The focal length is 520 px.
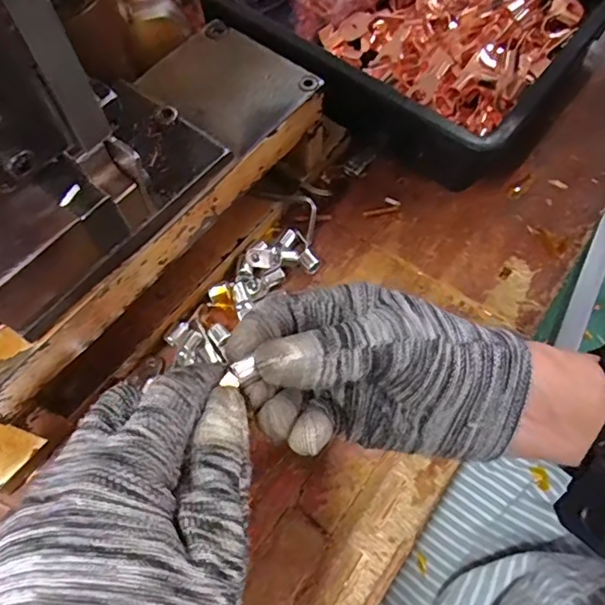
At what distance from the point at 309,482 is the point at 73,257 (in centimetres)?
16.6

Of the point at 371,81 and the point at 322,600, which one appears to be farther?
the point at 371,81

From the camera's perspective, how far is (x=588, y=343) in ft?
3.454

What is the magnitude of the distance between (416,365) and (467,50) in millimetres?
268

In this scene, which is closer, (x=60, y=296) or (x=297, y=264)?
(x=60, y=296)

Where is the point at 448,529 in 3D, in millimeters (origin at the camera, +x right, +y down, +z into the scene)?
(128, 199, 460)

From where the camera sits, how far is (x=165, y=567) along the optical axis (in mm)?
145

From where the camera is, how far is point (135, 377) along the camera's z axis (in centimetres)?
30.2

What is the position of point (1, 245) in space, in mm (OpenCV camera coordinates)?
(-116, -22, 202)

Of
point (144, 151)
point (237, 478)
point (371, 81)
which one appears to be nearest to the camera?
point (237, 478)

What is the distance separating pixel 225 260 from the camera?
12.82 inches

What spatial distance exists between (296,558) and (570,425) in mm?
148

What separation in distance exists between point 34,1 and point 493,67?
307mm

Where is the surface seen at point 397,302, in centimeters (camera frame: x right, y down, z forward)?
(4.2, 0.0, 23.1)

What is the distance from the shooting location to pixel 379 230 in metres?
0.349

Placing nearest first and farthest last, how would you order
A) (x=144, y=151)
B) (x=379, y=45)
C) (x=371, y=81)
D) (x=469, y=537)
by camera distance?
(x=144, y=151), (x=371, y=81), (x=379, y=45), (x=469, y=537)

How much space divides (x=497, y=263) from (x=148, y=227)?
22.0cm

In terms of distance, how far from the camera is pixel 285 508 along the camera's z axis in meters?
0.279

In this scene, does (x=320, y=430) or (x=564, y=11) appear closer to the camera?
(x=320, y=430)

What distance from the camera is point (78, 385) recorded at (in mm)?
285

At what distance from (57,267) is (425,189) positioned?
9.61 inches

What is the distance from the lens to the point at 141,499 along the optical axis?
15.0 centimetres

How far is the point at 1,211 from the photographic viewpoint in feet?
0.682
